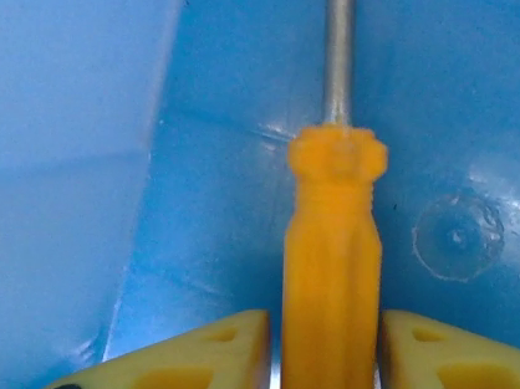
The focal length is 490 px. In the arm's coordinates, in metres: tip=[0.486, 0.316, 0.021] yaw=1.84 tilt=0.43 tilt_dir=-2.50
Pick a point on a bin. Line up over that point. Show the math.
Bin: at (42, 32)
Where the gripper would land: (325, 334)
Gap right in the image ~ -0.031 m
Gap up in the image ~ 0.052 m
Image right, in the arm's axes = (cos(yaw), sin(yaw)) = (cos(1.84), sin(1.84)) = (-0.266, 0.964)
Image up, in the arm's axes = (-sin(yaw), cos(yaw)) = (-0.964, -0.266)
Move = gap right * image right + gap up * image up = -0.031 * (-0.266, 0.964) + 0.052 * (-0.964, -0.266) = (-0.042, -0.044) m
Target = tip + move = (0.486, 0.316) + (-0.042, -0.044) = (0.444, 0.272) m
Length of the move = sqrt((-0.042)**2 + (-0.044)**2) = 0.061 m
Lined up already (within 0.02 m)? 0.061 >= 0.02, so no
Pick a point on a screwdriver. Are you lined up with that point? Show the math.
Screwdriver: at (332, 231)
Where the gripper would land: (325, 334)
Gap right in the image ~ 0.004 m
Gap up in the image ~ 0.023 m
Image right, in the arm's axes = (cos(yaw), sin(yaw)) = (cos(1.84), sin(1.84)) = (-0.266, 0.964)
Image up, in the arm's axes = (-sin(yaw), cos(yaw)) = (-0.964, -0.266)
Move = gap right * image right + gap up * image up = 0.004 * (-0.266, 0.964) + 0.023 * (-0.964, -0.266) = (-0.023, -0.002) m
Target = tip + move = (0.486, 0.316) + (-0.023, -0.002) = (0.463, 0.314) m
Length of the move = sqrt((-0.023)**2 + (-0.002)**2) = 0.023 m
Lined up (within 0.02 m)? 0.023 >= 0.02, so no
